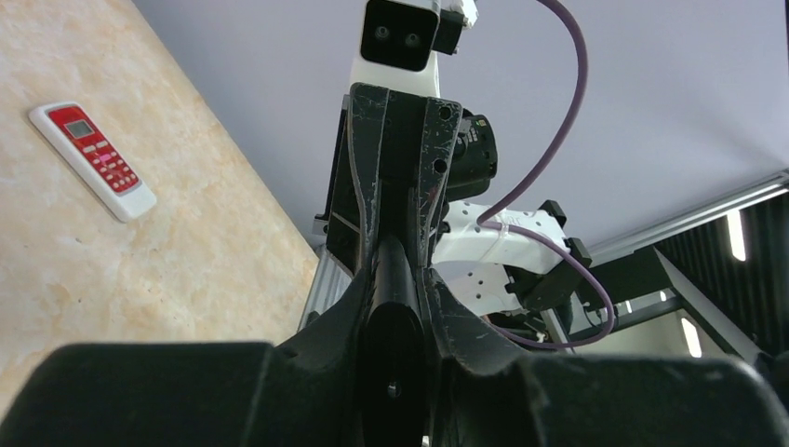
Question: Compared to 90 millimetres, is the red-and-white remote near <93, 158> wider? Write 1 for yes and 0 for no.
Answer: 0

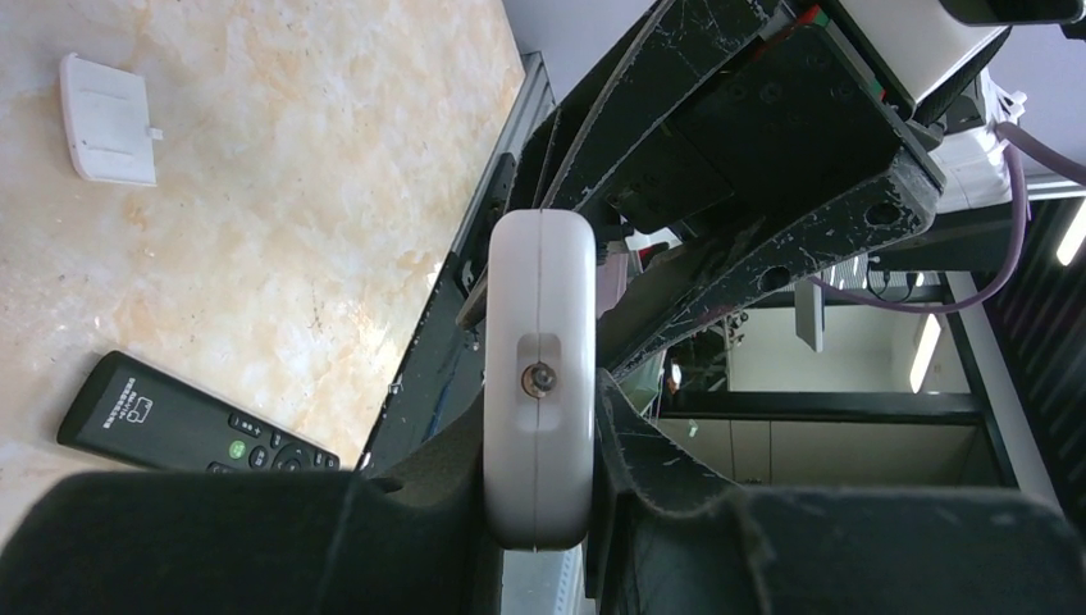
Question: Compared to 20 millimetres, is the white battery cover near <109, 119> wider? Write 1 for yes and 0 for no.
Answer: 1

